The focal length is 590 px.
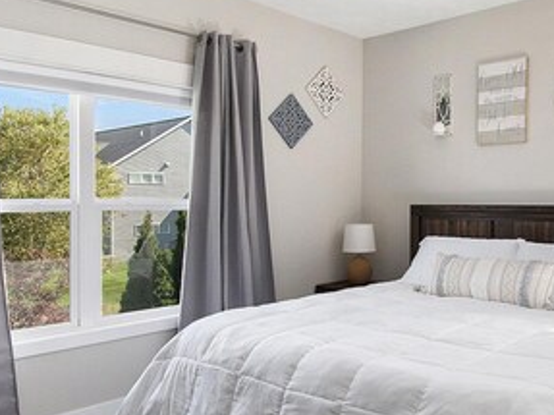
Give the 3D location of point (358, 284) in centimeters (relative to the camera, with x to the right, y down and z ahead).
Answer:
(63, 59, 448)

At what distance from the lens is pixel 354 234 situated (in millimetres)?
4428

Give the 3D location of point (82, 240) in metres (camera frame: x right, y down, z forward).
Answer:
(-1.06, 0.19, 3.71)

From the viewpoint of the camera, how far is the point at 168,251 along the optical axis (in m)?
4.03

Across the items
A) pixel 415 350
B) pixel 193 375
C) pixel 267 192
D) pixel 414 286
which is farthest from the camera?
pixel 267 192

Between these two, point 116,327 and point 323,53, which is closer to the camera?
point 116,327

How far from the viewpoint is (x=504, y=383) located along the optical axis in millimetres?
1653

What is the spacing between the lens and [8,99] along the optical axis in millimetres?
3511

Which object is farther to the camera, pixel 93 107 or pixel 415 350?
pixel 93 107

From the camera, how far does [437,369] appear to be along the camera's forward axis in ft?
6.03

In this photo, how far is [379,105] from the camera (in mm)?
4746

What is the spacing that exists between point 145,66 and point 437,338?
2.41 meters

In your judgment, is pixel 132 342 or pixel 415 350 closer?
pixel 415 350

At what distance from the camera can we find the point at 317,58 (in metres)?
4.59

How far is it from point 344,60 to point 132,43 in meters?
1.73

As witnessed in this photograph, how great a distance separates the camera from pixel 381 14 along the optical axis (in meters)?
4.26

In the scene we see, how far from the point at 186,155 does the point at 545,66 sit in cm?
240

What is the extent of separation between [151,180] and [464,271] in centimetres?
202

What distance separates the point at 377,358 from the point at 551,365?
58cm

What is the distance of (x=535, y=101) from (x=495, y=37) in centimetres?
57

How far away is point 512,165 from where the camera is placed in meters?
3.79

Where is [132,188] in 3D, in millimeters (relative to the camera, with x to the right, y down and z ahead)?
(-834, -111, 3905)

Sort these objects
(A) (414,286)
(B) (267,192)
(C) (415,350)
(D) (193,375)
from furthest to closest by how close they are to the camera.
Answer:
(B) (267,192), (A) (414,286), (D) (193,375), (C) (415,350)
